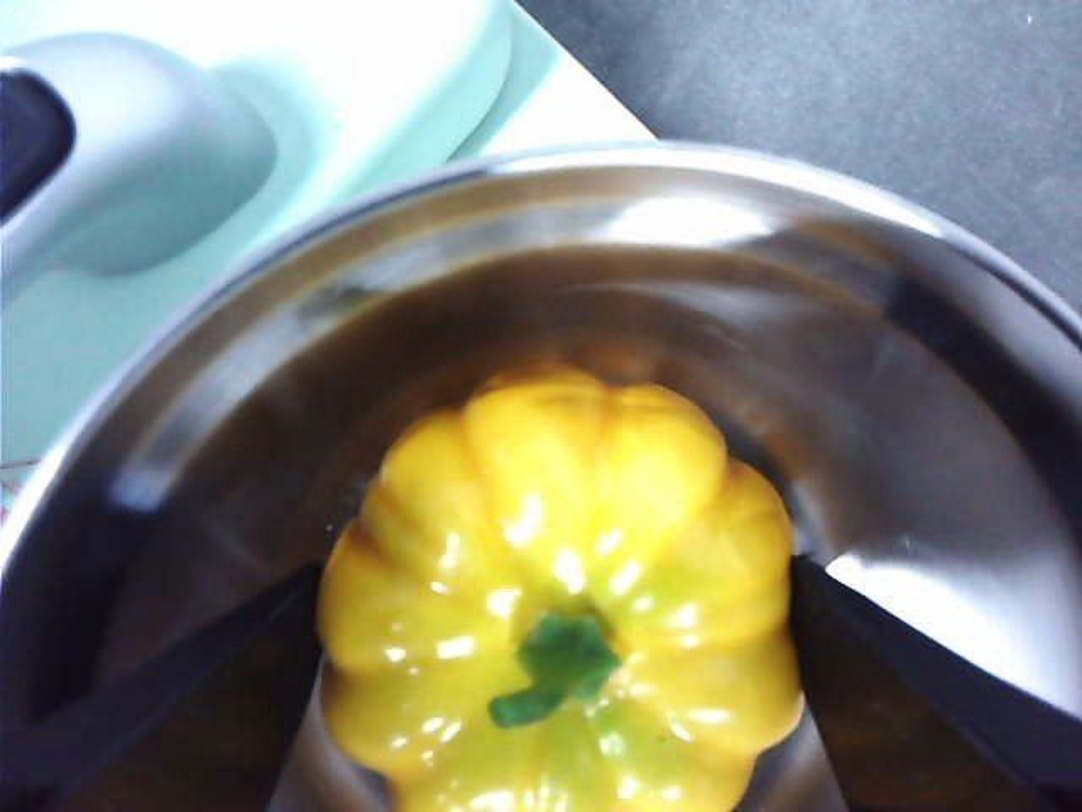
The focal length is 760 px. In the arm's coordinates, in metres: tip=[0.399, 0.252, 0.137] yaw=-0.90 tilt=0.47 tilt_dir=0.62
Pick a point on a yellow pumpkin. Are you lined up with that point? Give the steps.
Yellow pumpkin: at (557, 525)
Where the gripper would land: (560, 586)
Error right in the image ≈ -0.003 m
Error up in the image ≈ 0.011 m
Image right, in the arm's axes = (cos(yaw), sin(yaw)) = (cos(-0.90), sin(-0.90)) = (0.622, -0.783)
Image up, in the arm's axes = (-sin(yaw), cos(yaw)) = (0.783, 0.622)
Move = error right · image right + error up · image up = -0.003 · (0.622, -0.783) + 0.011 · (0.783, 0.622) = (0.007, 0.009) m
Target = tip + move = (0.399, 0.252) + (0.007, 0.009) = (0.406, 0.261) m
Length of the move = √(0.007² + 0.009²) = 0.011 m
Lined up (within 0.02 m)? 0.011 < 0.02, so yes
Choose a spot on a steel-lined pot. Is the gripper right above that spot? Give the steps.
Steel-lined pot: at (508, 254)
Where the gripper would land: (560, 586)
Error right in the image ≈ -0.009 m
Error up in the image ≈ 0.047 m
Image right, in the arm's axes = (cos(yaw), sin(yaw)) = (cos(-0.90), sin(-0.90)) = (0.622, -0.783)
Image up, in the arm's axes = (-sin(yaw), cos(yaw)) = (0.783, 0.622)
Move = error right · image right + error up · image up = -0.009 · (0.622, -0.783) + 0.047 · (0.783, 0.622) = (0.031, 0.036) m
Target = tip + move = (0.399, 0.252) + (0.031, 0.036) = (0.430, 0.288) m
Length of the move = √(0.031² + 0.036²) = 0.048 m
Lined up (within 0.02 m)? 0.048 ≥ 0.02, so no
